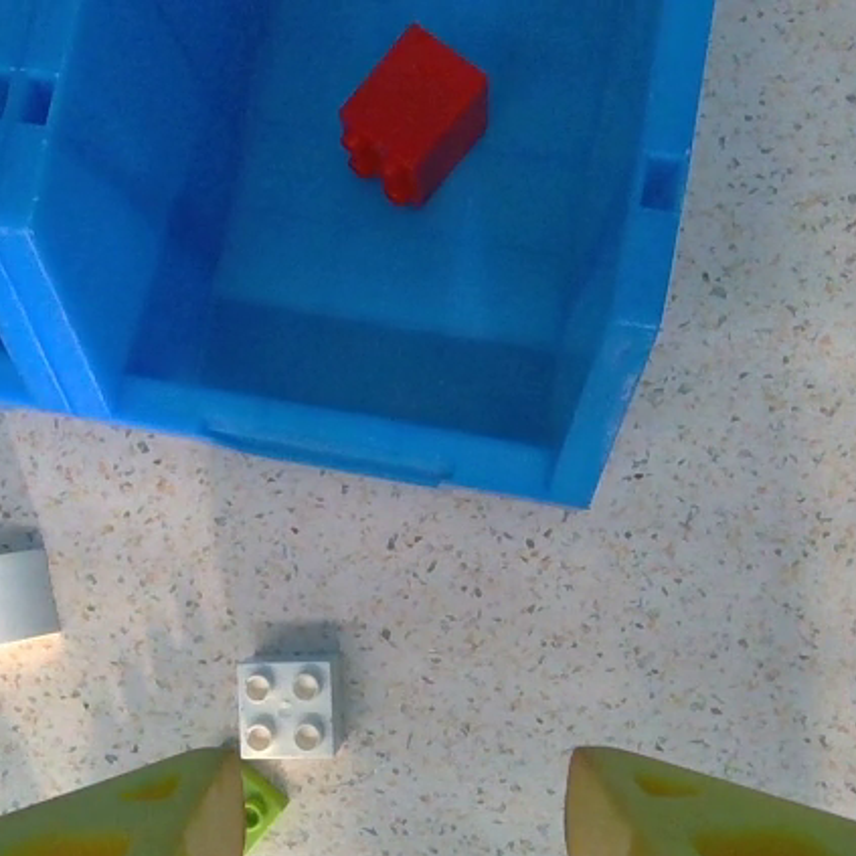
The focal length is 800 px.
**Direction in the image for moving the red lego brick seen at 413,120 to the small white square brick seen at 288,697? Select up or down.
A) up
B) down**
B

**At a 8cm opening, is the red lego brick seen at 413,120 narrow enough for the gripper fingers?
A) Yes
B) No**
A

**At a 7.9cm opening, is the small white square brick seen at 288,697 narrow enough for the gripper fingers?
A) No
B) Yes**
B

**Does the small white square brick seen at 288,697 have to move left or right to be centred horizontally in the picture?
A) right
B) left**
A

